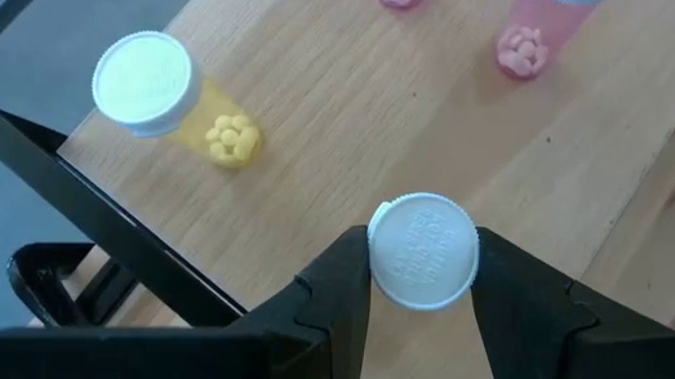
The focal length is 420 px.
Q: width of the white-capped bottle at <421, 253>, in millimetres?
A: The white-capped bottle at <421, 253>: about 24 millimetres.
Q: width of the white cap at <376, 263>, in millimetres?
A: The white cap at <376, 263>: about 24 millimetres.
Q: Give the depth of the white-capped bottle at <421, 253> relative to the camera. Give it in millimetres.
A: Roughly 91 millimetres from the viewpoint.
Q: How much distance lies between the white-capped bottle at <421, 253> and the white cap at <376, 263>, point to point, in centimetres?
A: Close to 1.0 centimetres.
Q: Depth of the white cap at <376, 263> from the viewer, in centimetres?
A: About 9.1 centimetres.
